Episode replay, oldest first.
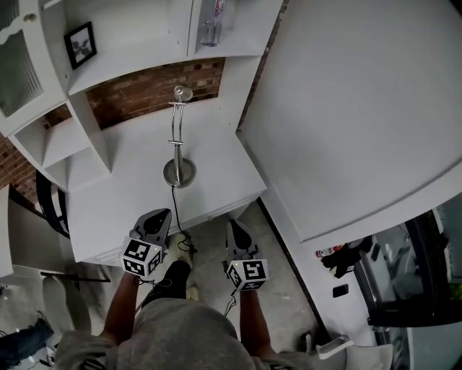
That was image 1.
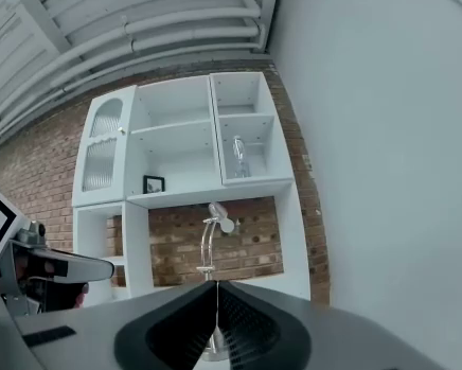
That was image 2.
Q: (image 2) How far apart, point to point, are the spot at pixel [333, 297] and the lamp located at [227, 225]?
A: Straight line: 839 mm.
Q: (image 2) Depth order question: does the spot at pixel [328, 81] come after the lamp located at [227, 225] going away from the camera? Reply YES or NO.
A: YES.
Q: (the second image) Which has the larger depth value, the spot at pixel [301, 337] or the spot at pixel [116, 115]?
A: The spot at pixel [116, 115] is deeper.
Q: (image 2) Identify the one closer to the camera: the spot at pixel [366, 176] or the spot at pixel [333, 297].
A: Closer: the spot at pixel [366, 176]
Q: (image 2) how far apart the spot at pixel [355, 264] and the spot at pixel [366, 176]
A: That's roughly 418 mm.
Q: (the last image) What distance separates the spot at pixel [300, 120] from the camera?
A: Maybe 1073 mm.
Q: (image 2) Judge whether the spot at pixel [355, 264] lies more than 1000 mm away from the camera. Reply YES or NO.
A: NO.
